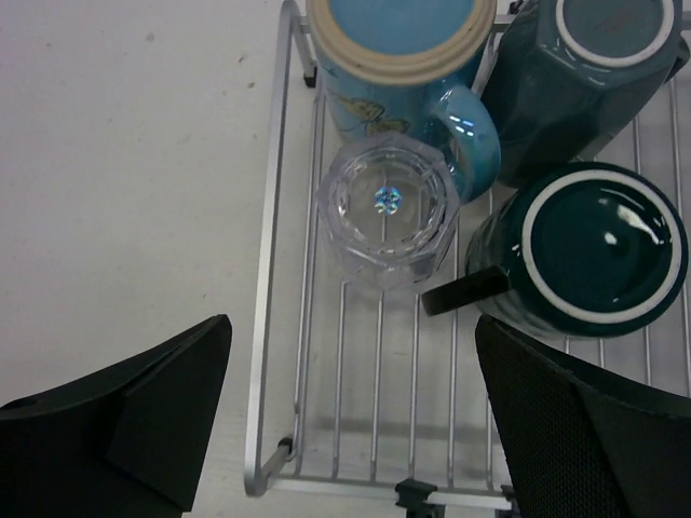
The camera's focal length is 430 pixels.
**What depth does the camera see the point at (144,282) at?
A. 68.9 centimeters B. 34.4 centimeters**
B

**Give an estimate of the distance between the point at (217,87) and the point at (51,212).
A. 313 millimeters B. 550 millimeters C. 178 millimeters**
C

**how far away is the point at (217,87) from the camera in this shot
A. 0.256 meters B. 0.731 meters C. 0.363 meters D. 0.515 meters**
C

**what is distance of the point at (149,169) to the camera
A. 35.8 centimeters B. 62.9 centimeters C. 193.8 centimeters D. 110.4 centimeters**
A

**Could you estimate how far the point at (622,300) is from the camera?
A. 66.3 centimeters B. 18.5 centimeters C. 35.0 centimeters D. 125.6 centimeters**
B

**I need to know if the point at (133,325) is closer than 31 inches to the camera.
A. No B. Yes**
B

